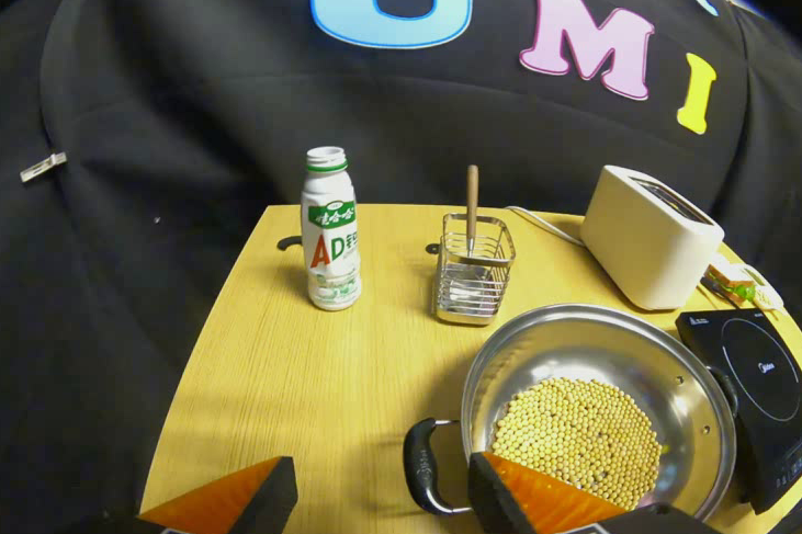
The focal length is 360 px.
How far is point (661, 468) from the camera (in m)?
0.216
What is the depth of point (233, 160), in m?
0.568
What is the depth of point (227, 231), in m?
0.665
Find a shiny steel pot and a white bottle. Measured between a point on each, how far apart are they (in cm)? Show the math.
Shiny steel pot: pixel (576, 341), depth ≈ 31.8 cm
White bottle: pixel (327, 193), depth ≈ 30.8 cm
Difference across the image ≈ 29.0 cm
Depth difference = 31.8 - 30.8 = 1.0 cm
Distance = √(difference across the image² + depth difference²) = √(29.0² + 1.0²) = 29.0 cm
